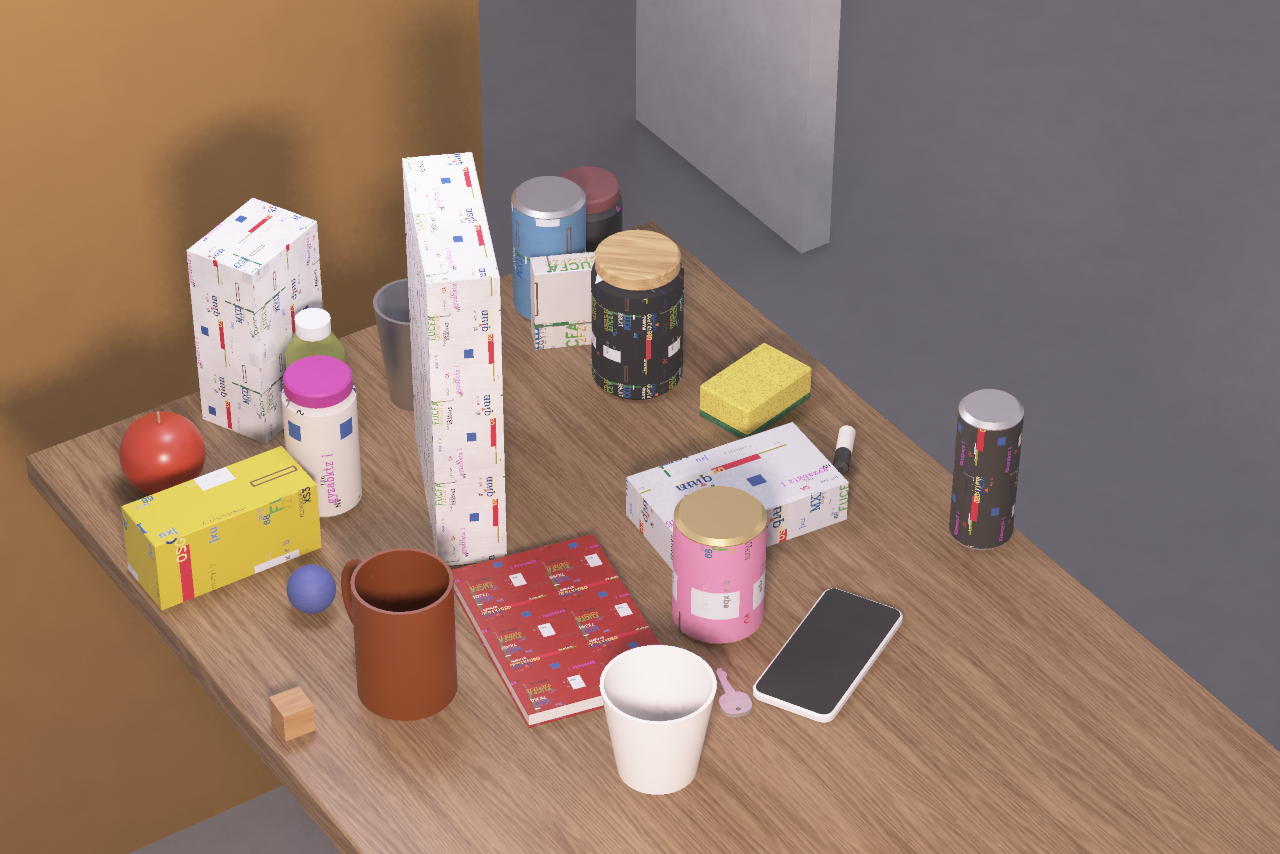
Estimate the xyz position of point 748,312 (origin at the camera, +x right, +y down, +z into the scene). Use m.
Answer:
(0.098, -0.104, 3.040)

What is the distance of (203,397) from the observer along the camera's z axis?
289.4cm

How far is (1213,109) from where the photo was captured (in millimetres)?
4890

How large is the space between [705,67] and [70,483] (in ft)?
6.432

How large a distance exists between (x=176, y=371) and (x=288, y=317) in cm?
53.8

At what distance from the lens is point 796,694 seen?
262.6cm

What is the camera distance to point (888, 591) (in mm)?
2736

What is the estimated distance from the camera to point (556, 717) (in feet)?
8.575

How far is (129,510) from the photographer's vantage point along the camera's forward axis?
2.706 meters

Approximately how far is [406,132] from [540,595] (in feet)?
2.628

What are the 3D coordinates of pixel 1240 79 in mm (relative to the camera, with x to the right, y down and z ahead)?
(887, -513, 4955)

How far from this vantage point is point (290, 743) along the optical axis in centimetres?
259.1

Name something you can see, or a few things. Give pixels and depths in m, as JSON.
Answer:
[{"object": "battery", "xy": [844, 449], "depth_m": 2.860}, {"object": "cube", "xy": [292, 713], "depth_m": 2.580}]

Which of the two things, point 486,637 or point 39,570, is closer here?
point 486,637

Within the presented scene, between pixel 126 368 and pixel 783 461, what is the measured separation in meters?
0.817

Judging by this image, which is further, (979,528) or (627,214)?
(627,214)

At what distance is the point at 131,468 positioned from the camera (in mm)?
2795

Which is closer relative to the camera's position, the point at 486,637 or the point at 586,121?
the point at 486,637
